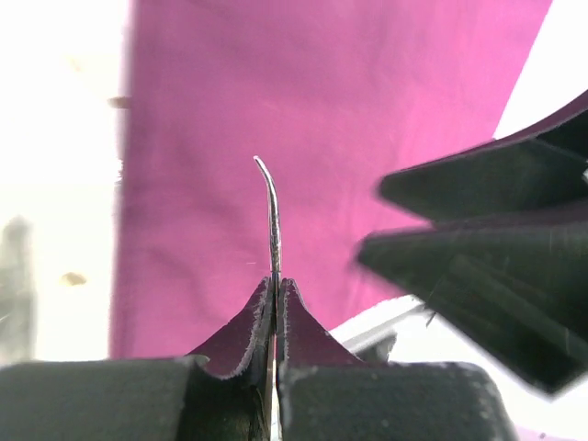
Prompt: What distance separates the spot at <343, 131> from the camera? Round it.
Response: 31 cm

Prompt: From this vantage point, how far off is the spot at <571, 146>? Round it.
Response: 15 cm

Prompt: Depth of the spot at <218, 19> from the viewer? Round it.
Response: 19 cm

Prompt: whether the spot at <137, 299> is farther from the viewer than the spot at <291, 335>
True or false?
Response: True

Prompt: The spot at <126, 223> or the spot at <160, 29>, which one's closer?
Response: The spot at <160, 29>

